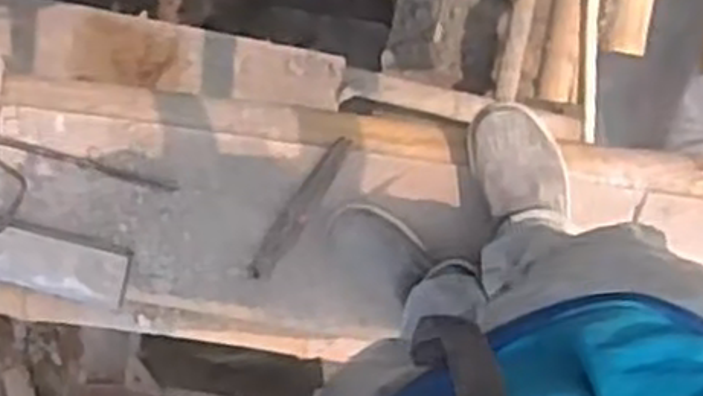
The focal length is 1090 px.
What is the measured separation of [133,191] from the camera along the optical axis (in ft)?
4.74

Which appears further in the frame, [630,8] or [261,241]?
[630,8]

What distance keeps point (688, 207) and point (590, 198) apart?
0.13m

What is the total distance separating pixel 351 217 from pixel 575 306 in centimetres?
87.3

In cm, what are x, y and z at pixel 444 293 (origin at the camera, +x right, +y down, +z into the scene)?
(11.2, 11.5, 131.5)

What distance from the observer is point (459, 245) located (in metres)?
1.39

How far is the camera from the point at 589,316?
0.54m

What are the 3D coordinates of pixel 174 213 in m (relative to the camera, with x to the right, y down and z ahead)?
(-0.234, 0.021, 1.442)

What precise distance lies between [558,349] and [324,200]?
0.90 metres

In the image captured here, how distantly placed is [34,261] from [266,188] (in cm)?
33.1

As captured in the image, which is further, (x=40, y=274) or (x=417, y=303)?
(x=40, y=274)

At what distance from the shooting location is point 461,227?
138.9 centimetres

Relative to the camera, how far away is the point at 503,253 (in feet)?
4.19

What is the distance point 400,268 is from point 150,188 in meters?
0.35

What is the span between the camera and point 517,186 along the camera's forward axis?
1345mm

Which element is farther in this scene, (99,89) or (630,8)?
(630,8)

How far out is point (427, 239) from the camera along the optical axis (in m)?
1.40

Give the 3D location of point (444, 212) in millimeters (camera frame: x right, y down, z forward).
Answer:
(118, 19, 1393)

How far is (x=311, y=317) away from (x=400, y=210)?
192 millimetres

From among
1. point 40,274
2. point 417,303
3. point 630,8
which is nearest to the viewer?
point 417,303

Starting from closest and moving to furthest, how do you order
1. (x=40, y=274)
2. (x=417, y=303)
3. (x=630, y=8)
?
(x=417, y=303) → (x=40, y=274) → (x=630, y=8)

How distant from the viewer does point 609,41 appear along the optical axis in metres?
2.52

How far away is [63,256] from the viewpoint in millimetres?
1431
